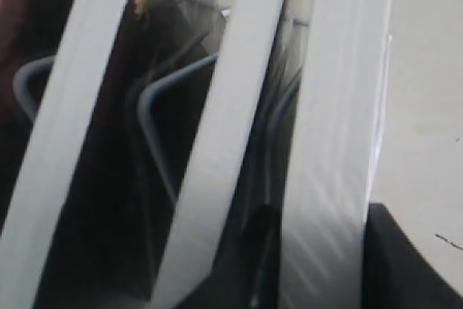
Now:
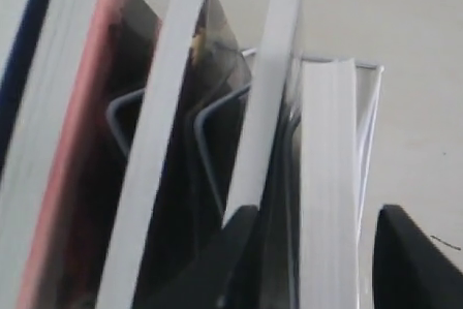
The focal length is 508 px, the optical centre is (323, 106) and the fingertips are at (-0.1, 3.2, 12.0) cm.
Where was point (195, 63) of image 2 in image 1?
[141, 13]
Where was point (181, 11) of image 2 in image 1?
out of view
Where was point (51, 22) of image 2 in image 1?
out of view
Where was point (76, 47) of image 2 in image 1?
out of view
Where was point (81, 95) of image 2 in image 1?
out of view
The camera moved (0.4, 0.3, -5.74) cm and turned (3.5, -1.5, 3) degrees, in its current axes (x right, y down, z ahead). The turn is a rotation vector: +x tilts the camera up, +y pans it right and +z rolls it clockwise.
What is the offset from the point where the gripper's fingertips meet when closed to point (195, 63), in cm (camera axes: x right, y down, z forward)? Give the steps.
Same point in image 1: (141, 13)
Lens distortion: small
With the camera's turn undone = (141, 13) rotated by (-3.5, 1.5, -3) degrees = (154, 55)
Disparity in x = 154 - 195 = -41 px
Pixels from centre = 154 - 323 = -169 px
Depth = (focal length * move right - pixels from centre * move ahead) / disparity = (508 * 0.4 - (-169) * (-5.74)) / (-41) = (203.2 - 970.06) / (-41) = -766.86 / (-41) = 18.7 cm
Right of the camera = (x - centre x) * depth / focal length = (195 - 323) * 18.7 / 508 = -4.7 cm
Down from the camera = (y - centre y) * depth / focal length = (63 - 106) * 18.7 / 508 = -1.6 cm
Offset = (right, down, depth) - fingertips = (-4.7, -1.6, 18.7) - (-0.1, 3.2, 12.0) = (-4.6, -4.8, 6.7) cm
Between the fingers? no
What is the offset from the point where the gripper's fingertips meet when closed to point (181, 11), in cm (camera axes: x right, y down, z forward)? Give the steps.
Same point in image 1: out of view, so can't triangulate
Depth by eye ≈ 18.5 cm
Right of the camera = (x - centre x) * depth / focal length = (181 - 323) * 18.5 / 508 = -5.2 cm
Down from the camera = (y - centre y) * depth / focal length = (11 - 106) * 18.5 / 508 = -3.5 cm
Offset = (right, down, depth) - fingertips = (-5.2, -3.5, 18.5) - (-0.1, 3.2, 12.0) = (-5.1, -6.7, 6.5) cm
Between the fingers? no
